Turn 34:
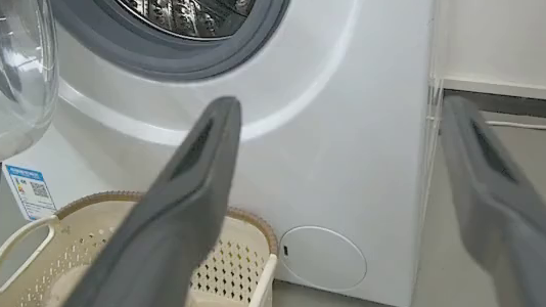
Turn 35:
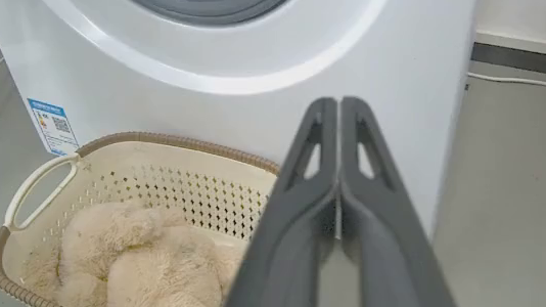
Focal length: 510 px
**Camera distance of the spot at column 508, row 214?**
73.2 cm

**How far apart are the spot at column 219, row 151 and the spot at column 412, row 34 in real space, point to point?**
30.4 cm

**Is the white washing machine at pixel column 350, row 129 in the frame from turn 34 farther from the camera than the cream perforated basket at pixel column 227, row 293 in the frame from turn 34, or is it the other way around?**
The cream perforated basket

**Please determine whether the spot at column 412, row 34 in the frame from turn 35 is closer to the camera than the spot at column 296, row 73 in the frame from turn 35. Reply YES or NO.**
YES

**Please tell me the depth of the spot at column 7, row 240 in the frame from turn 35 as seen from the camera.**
57.3 cm

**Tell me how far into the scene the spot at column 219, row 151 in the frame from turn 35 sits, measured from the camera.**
64.4 cm

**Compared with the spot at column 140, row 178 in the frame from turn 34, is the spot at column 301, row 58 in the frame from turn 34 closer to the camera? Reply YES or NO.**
YES

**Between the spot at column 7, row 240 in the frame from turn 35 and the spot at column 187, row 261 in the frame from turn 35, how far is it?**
18.7 cm

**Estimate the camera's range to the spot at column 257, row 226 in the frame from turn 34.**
62.7 cm

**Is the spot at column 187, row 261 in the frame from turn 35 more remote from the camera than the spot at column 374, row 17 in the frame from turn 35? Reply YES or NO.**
YES

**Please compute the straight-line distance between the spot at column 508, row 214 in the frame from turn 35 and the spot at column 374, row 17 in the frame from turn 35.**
44.6 cm

